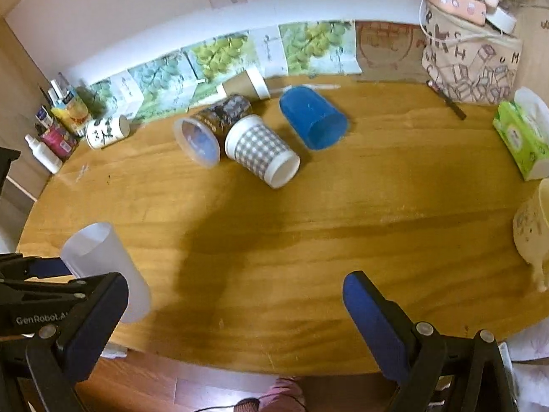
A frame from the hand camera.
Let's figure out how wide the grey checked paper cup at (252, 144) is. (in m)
0.058 meters
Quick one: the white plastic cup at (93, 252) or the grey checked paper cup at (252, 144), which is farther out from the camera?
the grey checked paper cup
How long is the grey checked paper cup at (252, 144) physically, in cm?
10.3 centimeters
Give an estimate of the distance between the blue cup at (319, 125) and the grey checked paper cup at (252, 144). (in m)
0.096 meters
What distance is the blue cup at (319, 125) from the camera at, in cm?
32.6 centimeters
